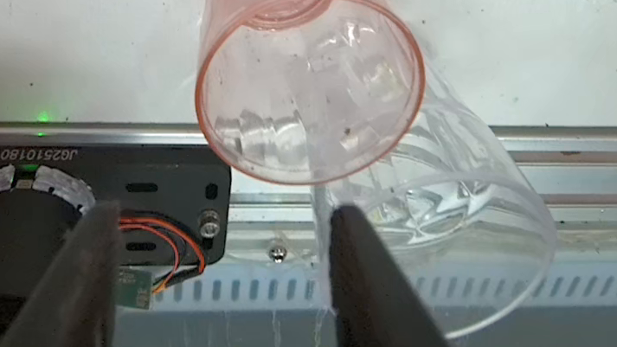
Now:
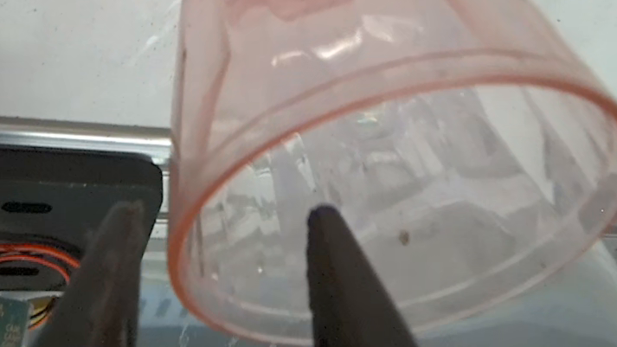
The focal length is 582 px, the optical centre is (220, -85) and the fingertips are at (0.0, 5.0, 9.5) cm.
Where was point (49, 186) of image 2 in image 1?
[155, 168]
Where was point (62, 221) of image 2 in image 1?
[166, 199]
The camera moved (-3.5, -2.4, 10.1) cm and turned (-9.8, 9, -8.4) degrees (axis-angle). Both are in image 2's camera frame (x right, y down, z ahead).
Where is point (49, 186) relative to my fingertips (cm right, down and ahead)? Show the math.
In image 1: (155, 168)
Lens distortion: small
With the camera's turn undone = (155, 168) rotated by (9.8, -9, 8.4) degrees = (38, 45)
Shift in y = 45 - 186 = -141 px
Pixels from centre = 45 - (-85) = 130 px
Depth = (focal length * move down - pixels from centre * move ahead) / shift = (582 * (-2.4) - 130 * 10.1) / (-141) = (-1396.8 - 1313) / (-141) = -2709.8 / (-141) = 19.2 cm
Right of the camera ~ -5.6 cm
Down from the camera ~ 8.4 cm
From the fingertips = (right, down, depth) - fingertips = (-5.6, 8.4, 19.2) - (0.0, 5.0, 9.5) = (-5.6, 3.4, 9.7) cm
If I closed now, would that point be between the fingertips? no
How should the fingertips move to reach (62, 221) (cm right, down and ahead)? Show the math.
In image 1: (166, 199)
Lens distortion: small
With the camera's turn undone = (166, 199) rotated by (9.8, -9, 8.4) degrees = (45, 74)
Shift in y = 74 - 221 = -147 px
Pixels from centre = 74 - (-85) = 159 px
Depth = (focal length * move down - pixels from centre * move ahead) / shift = (582 * (-2.4) - 159 * 10.1) / (-147) = (-1396.8 - 1605.9) / (-147) = -3002.7 / (-147) = 20.4 cm
Right of the camera ~ -5.6 cm
Down from the camera ~ 10.1 cm
From the fingertips = (right, down, depth) - fingertips = (-5.6, 10.1, 20.4) - (0.0, 5.0, 9.5) = (-5.6, 5.1, 10.9) cm
If I closed now, would that point be between the fingertips? no
